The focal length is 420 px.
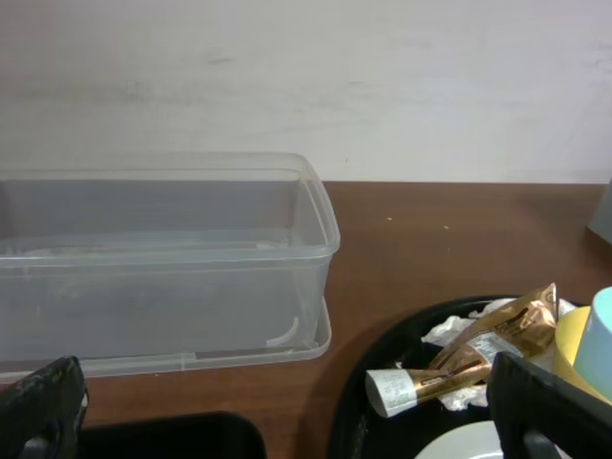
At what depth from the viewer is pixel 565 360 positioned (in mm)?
272

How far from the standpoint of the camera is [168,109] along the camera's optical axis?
1.847 ft

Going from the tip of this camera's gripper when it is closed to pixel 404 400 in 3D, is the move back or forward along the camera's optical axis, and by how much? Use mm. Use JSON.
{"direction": "forward", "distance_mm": 171}

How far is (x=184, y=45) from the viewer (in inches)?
20.72

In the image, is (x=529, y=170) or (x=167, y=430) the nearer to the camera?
(x=167, y=430)

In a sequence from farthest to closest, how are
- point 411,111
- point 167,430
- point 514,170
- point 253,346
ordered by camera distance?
point 514,170 > point 411,111 > point 253,346 > point 167,430

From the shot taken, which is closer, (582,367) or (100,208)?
(582,367)

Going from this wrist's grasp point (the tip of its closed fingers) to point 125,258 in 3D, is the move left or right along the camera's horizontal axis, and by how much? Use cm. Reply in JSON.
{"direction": "left", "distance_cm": 10.7}

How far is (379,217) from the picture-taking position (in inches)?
21.51

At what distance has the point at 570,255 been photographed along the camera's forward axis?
0.50 m

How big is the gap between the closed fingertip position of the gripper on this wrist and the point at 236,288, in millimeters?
195

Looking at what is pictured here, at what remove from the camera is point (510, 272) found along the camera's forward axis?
1.489ft

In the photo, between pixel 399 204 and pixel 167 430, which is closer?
pixel 167 430

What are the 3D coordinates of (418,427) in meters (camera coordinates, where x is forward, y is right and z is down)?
(0.272, 0.074, 0.130)

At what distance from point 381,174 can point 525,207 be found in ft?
0.69

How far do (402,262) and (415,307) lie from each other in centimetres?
7.6

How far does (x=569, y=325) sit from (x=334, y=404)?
0.588ft

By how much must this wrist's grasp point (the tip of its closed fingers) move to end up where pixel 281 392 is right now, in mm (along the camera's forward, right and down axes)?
(200, -13, 82)

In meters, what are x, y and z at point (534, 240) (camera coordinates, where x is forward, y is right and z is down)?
(0.522, 0.283, 0.013)

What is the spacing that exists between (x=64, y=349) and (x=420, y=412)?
0.26m

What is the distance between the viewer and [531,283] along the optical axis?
437 millimetres

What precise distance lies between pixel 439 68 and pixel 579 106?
233 millimetres

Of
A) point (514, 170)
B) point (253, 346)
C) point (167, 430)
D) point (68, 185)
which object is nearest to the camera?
point (167, 430)

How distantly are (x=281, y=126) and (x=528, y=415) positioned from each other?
0.55 m

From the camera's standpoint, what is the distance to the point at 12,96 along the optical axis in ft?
1.74

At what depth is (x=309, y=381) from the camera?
30.5cm

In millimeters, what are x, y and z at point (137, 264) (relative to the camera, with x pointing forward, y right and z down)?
(253, -105, 22)
